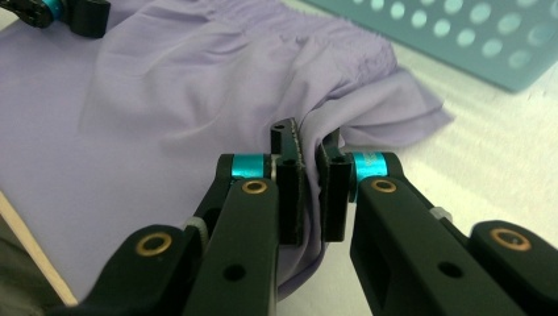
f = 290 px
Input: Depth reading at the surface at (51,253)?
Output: 11.3 cm, roughly.
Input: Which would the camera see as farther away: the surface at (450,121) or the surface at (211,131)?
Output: That's the surface at (450,121).
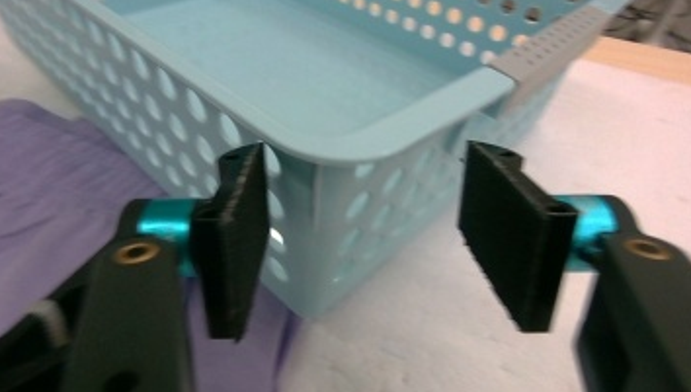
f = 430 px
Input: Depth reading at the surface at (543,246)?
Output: 7.6 cm, roughly.
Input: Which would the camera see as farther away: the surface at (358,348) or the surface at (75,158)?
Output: That's the surface at (75,158).
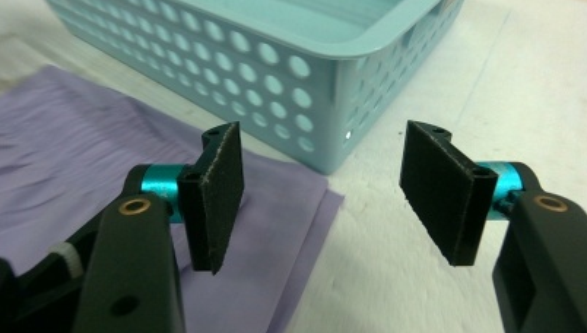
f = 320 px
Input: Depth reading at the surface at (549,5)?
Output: 25.1 cm, roughly.
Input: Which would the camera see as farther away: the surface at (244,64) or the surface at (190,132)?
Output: That's the surface at (190,132).
